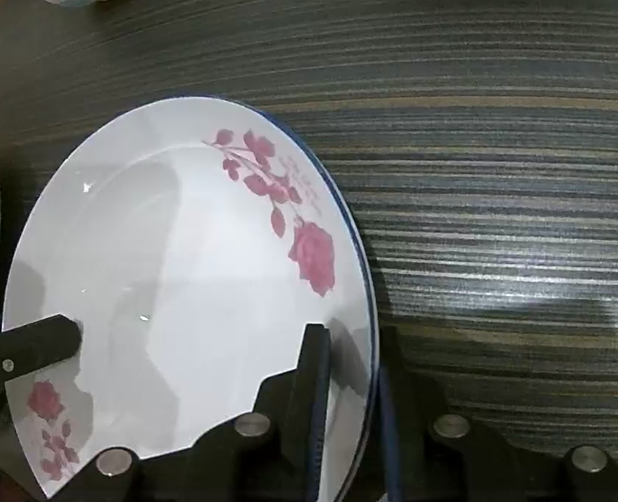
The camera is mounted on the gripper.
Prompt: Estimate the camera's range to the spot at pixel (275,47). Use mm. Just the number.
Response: 180

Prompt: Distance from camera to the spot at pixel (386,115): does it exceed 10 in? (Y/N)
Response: N

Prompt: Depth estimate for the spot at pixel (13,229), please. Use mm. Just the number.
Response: 230

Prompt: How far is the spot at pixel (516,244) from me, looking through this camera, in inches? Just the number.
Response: 5

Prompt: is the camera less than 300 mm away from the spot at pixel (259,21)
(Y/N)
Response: Y

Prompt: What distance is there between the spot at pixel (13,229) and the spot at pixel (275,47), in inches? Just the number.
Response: 7

